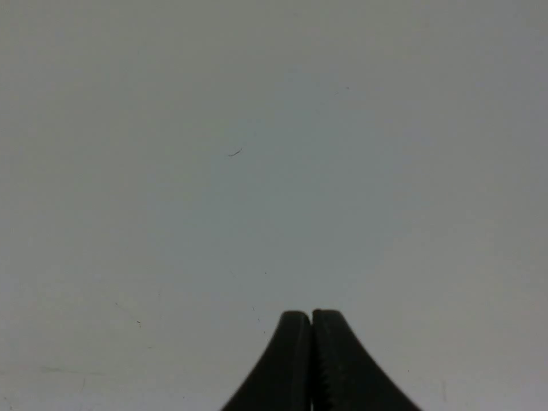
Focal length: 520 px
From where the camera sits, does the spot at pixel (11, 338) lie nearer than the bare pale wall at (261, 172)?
No

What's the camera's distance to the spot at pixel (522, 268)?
That's 74.0 cm.

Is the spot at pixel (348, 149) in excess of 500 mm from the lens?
Yes

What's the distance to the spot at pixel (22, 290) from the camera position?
Approximately 87.5 cm.

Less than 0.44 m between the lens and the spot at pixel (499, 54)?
No

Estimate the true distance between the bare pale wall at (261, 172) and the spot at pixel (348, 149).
Around 13.3 cm, point to point.

